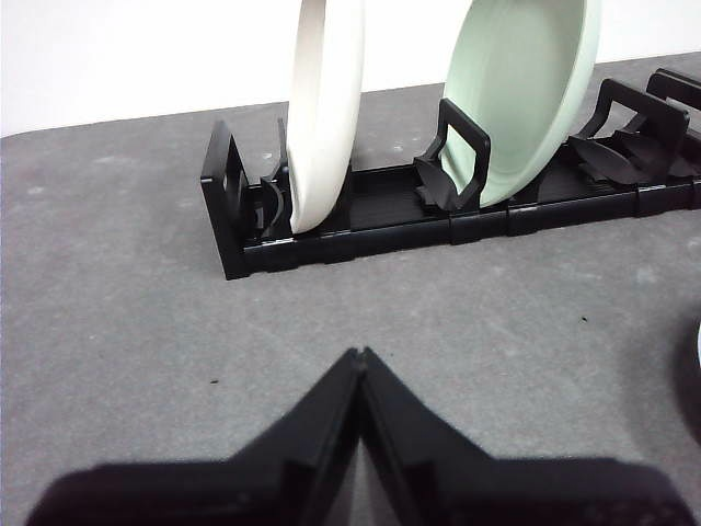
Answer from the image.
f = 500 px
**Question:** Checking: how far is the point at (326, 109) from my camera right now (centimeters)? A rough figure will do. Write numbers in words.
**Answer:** twenty-seven centimetres

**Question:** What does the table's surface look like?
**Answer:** It is a dull grey with a mottled look, a few pale smudges and small dark specks.

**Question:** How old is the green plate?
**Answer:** Can't tell from a photo.

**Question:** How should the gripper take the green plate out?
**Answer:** Grip it gently by its upper rim and lift it straight up out of the slot.

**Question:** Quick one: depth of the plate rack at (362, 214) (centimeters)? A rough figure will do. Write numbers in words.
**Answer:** forty-two centimetres

